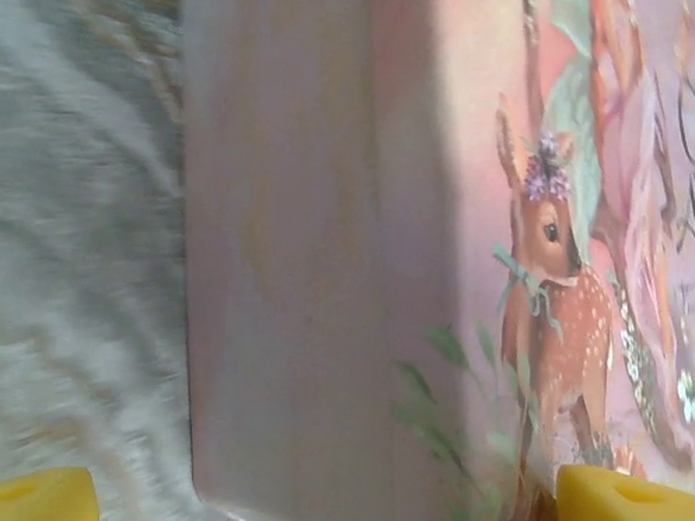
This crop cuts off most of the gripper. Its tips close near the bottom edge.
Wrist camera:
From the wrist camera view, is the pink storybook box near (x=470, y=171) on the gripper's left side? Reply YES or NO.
NO

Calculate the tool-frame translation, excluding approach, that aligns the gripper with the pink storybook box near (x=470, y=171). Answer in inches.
right by 0.9 in; up by 2.1 in

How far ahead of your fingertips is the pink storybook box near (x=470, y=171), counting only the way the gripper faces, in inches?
0.6 in

